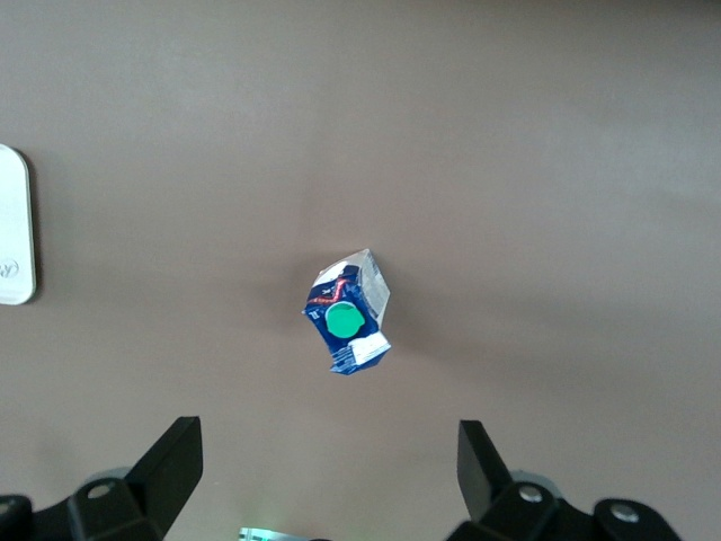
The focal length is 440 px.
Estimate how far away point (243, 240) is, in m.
0.59
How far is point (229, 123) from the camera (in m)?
0.56
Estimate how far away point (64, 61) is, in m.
0.55
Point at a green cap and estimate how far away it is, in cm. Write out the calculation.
Pixel: (344, 318)
Edge pixels: (329, 306), (356, 333)
Size in the image = sqrt((356 - 329)^2 + (333 - 306)^2) = 38 px
True size ≈ 3.4 cm
Depth = focal length * true size / size in the image = 440 * 3.4 / 38 = 39.4 cm
